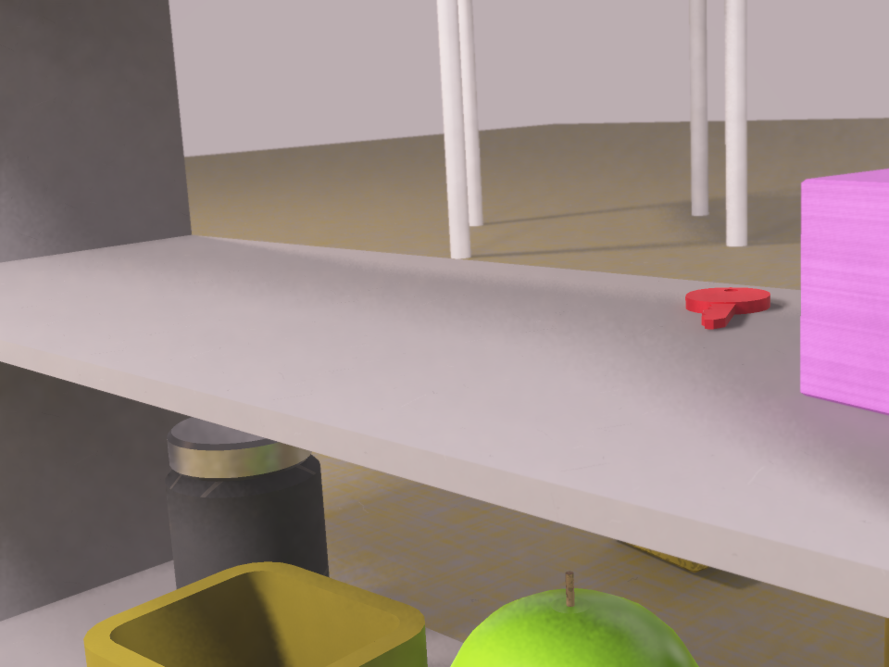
range to the spot at (175, 420)	0.60 m
range to the key at (726, 304)	0.33 m
range to the spot at (695, 94)	1.95 m
range to the spot at (855, 465)	0.20 m
range to the spot at (199, 504)	0.46 m
range to the spot at (100, 194)	0.56 m
